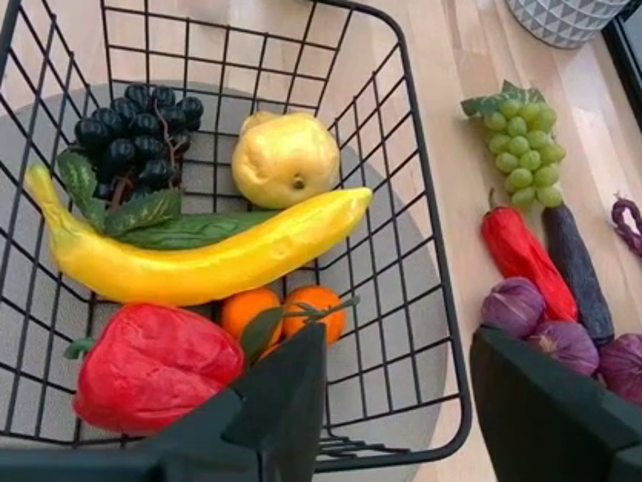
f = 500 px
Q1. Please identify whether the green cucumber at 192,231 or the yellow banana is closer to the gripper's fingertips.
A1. the yellow banana

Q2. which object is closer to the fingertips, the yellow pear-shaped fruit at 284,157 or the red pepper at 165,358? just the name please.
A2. the red pepper

